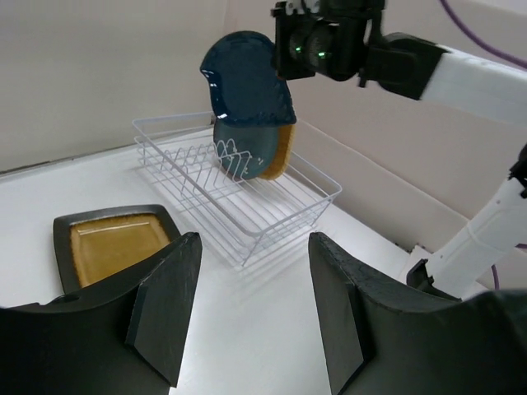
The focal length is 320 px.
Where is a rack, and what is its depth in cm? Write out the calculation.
Pixel: (249, 218)
Edges: (146, 118), (302, 234)
Apparent size = √((302 − 146)² + (234 − 118)²) = 194 px
Actual size ≈ 48.6 cm
Distance = focal length × actual size / apparent size = 320 × 48.6 / 194 = 80.2 cm
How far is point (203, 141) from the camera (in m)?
0.957
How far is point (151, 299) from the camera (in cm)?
8.7
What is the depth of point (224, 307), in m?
0.535
